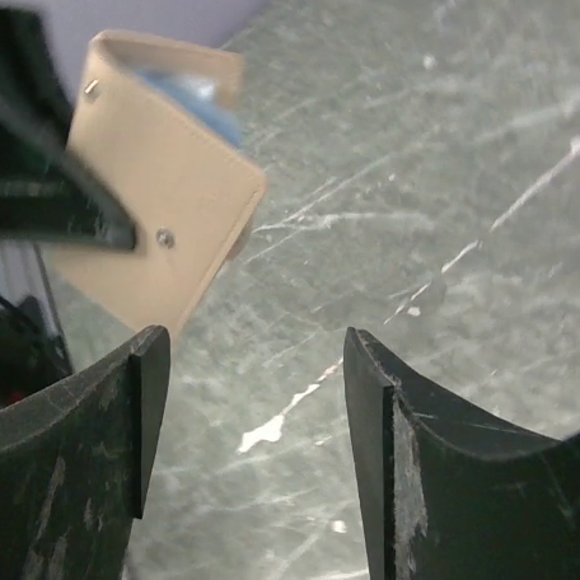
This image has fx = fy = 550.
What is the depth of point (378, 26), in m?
0.574
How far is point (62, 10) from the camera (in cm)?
64.7
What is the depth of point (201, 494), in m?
0.372
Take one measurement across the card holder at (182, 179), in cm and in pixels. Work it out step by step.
Real span ≈ 12.7 cm
Edges: (131, 327), (193, 45)
Apparent span = √((193 − 131)² + (327 − 45)²) = 289 px
